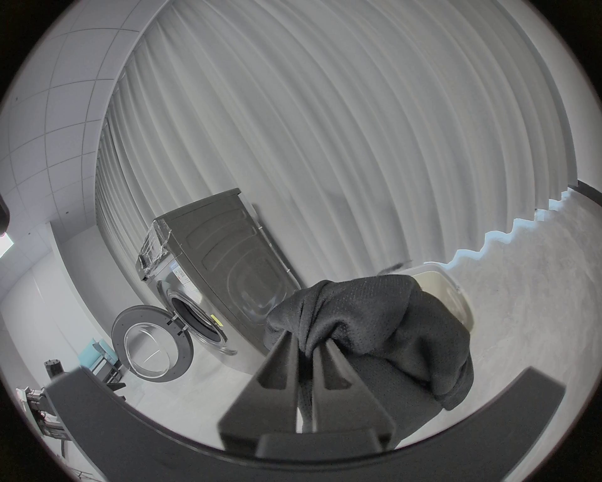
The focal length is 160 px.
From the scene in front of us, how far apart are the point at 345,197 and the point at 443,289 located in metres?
0.531

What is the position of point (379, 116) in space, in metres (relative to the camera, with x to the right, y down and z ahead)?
(0.328, -0.524, 0.544)

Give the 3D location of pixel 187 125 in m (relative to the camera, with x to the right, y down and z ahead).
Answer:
(-0.705, -0.712, 0.740)

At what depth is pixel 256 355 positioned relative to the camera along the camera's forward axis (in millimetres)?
519

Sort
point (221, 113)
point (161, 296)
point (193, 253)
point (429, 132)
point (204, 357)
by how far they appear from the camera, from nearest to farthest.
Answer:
point (193, 253), point (429, 132), point (161, 296), point (221, 113), point (204, 357)

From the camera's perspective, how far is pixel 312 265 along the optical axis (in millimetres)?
972

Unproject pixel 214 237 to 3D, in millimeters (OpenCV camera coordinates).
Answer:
(-298, -13, 519)

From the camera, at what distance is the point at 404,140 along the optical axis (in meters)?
0.554

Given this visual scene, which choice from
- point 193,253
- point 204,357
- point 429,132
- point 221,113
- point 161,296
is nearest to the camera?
point 193,253

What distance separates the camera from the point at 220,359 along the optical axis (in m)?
0.791

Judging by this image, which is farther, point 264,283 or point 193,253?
point 264,283

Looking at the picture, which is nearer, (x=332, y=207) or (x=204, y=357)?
(x=332, y=207)

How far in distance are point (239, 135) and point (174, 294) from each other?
2.759 feet

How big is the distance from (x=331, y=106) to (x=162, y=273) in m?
0.942

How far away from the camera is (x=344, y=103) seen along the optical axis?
1.774 ft

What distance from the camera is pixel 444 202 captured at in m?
0.595

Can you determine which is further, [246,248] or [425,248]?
[425,248]

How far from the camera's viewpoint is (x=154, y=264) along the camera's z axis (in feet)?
1.473

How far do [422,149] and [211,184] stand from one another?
1102 mm

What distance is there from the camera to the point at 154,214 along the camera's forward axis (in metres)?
1.140

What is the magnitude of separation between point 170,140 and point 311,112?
978mm

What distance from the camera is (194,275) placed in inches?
16.33

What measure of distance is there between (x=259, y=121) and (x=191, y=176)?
23.10 inches
